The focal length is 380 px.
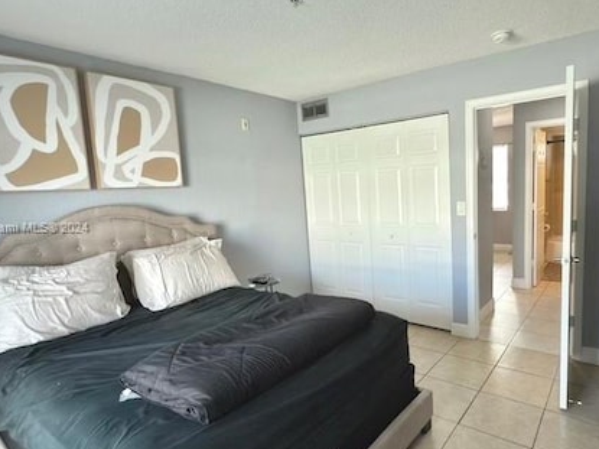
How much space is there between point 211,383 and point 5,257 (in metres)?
1.90

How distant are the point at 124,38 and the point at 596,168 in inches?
131

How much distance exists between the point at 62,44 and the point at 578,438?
395cm

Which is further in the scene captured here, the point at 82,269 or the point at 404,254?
the point at 404,254

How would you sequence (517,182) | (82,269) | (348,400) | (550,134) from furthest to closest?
1. (550,134)
2. (517,182)
3. (82,269)
4. (348,400)

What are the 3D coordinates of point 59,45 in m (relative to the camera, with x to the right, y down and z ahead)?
(-1.52, -1.17, 2.81)

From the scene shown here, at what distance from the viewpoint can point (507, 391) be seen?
2.33 m

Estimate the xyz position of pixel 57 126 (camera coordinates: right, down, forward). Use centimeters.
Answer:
(-153, -64, 278)

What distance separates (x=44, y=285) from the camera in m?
2.46

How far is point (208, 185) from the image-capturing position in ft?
11.9

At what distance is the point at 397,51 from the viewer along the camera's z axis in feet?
9.09

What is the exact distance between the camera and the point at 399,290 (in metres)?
3.74

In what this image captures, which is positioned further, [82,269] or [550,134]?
[550,134]

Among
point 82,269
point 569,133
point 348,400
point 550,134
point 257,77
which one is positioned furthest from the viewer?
point 550,134

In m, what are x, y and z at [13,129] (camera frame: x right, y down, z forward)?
(-1.68, -0.57, 2.64)

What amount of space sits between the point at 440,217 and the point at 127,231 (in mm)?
2561

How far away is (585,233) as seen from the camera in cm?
249

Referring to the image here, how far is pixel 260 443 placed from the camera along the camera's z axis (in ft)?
4.19

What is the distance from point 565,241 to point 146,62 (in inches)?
127

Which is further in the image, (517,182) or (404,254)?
(517,182)

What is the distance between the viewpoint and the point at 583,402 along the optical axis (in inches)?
82.4

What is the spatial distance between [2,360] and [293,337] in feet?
5.16

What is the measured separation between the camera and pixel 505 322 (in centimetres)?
345
